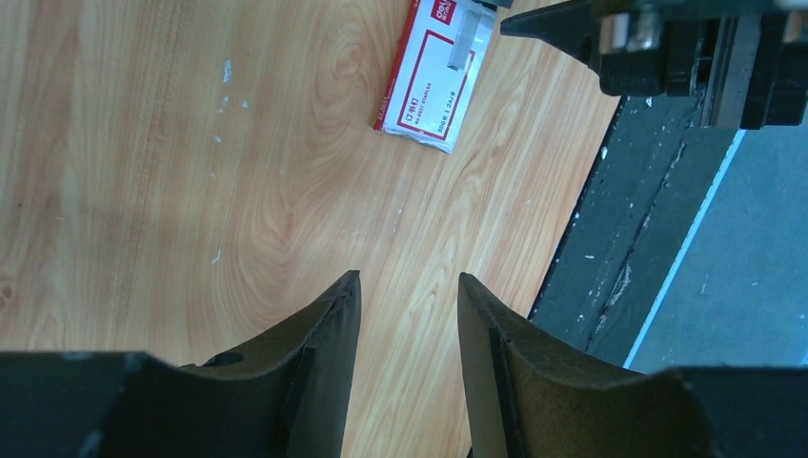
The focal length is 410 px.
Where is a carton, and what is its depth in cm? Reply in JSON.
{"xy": [431, 80], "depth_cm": 18.6}
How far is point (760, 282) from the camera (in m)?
0.39
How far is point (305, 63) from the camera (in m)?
0.17
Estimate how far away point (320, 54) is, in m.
0.17
